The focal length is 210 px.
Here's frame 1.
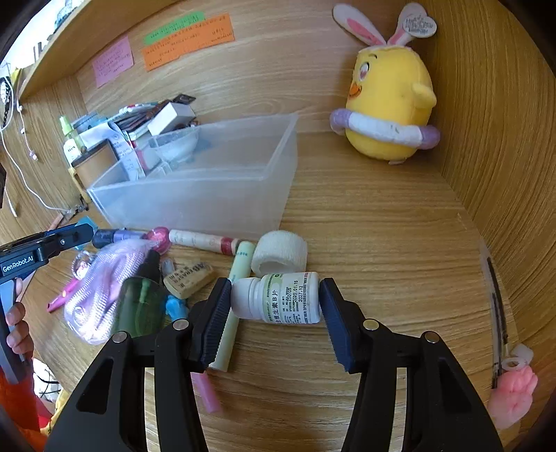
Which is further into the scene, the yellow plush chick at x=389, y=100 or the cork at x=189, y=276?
the yellow plush chick
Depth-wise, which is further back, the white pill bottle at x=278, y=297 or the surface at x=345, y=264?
the surface at x=345, y=264
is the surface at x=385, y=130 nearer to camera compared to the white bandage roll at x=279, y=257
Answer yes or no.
no
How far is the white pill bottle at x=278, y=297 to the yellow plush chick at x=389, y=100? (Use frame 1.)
242 mm
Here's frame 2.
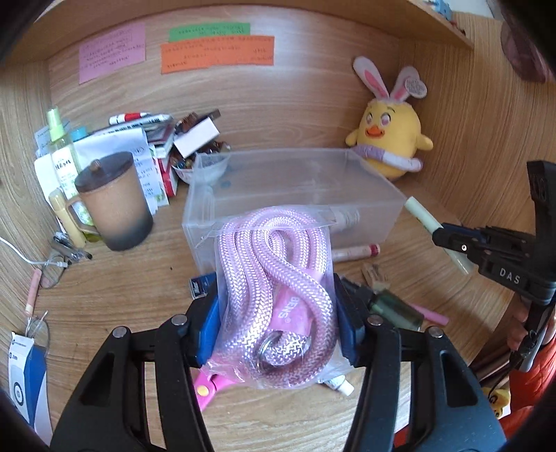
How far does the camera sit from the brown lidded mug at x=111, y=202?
193 mm
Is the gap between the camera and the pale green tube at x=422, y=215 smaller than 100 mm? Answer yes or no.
no
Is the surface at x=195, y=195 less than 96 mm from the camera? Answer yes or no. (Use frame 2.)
no
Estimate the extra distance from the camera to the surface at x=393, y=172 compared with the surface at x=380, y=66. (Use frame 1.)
75 mm
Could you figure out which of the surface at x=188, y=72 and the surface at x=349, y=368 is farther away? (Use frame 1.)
the surface at x=188, y=72
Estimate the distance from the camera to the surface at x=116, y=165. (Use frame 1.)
243 mm
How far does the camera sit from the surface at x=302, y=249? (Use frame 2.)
122 mm
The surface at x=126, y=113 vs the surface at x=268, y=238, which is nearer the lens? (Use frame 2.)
the surface at x=268, y=238
